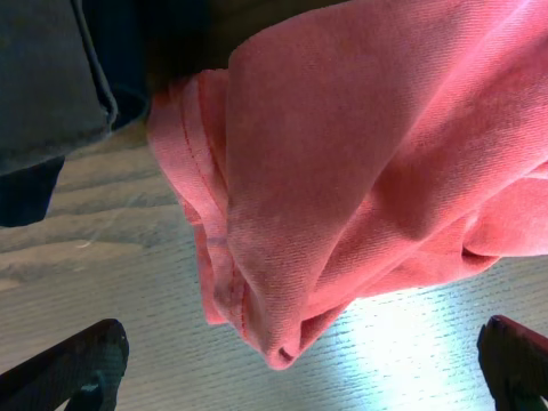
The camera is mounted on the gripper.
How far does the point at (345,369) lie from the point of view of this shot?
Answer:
Around 7.9 in
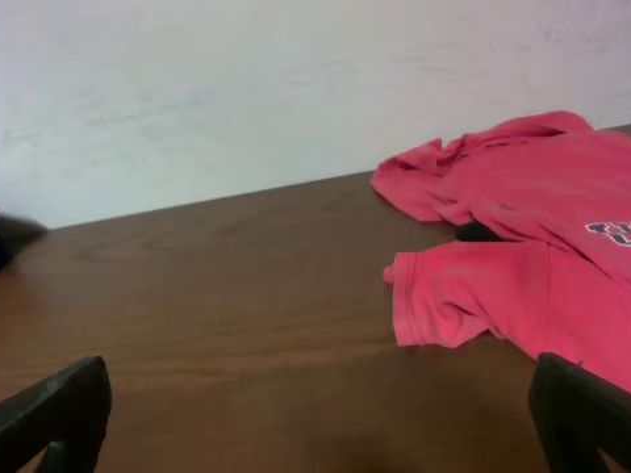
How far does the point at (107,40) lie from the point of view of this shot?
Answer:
Around 20.5 in
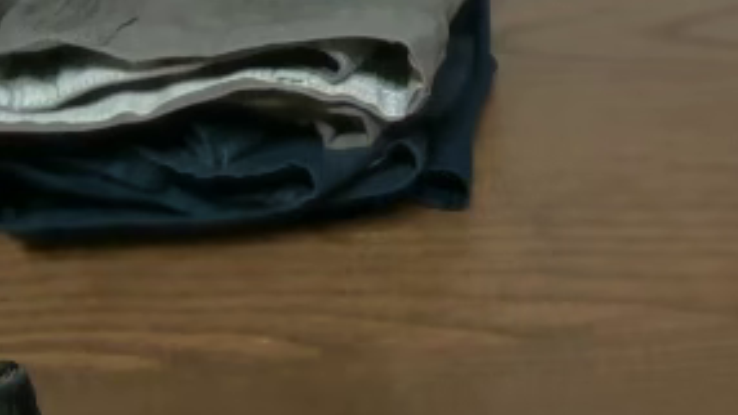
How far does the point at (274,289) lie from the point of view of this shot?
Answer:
Around 14.4 in
